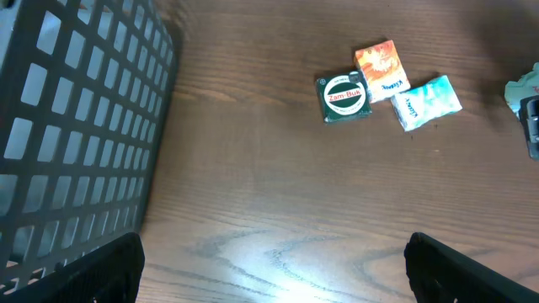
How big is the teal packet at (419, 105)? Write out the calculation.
True size ≈ 7.7 cm
Edge pixels: (397, 115), (454, 92)
Apparent size = sqrt((454 - 397)^2 + (115 - 92)^2) = 61 px
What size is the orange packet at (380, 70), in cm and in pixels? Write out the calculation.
True size ≈ 7.4 cm
Edge pixels: (371, 46), (391, 96)
Apparent size = sqrt((391 - 371)^2 + (96 - 46)^2) = 54 px
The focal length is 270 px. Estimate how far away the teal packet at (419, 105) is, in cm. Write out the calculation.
Distance from the camera = focal length * true size / apparent size = 270 * 7.7 / 61 = 34.1 cm
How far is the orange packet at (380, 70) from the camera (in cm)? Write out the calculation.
Distance from the camera = focal length * true size / apparent size = 270 * 7.4 / 54 = 37.0 cm
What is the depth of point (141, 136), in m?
0.326
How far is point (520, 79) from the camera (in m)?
0.382
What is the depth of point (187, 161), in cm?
40.0
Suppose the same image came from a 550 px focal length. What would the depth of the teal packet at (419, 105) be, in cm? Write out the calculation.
Distance from the camera = focal length * true size / apparent size = 550 * 7.7 / 61 = 69.4 cm
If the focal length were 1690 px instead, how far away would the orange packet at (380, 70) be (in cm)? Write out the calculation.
Distance from the camera = focal length * true size / apparent size = 1690 * 7.4 / 54 = 231.6 cm
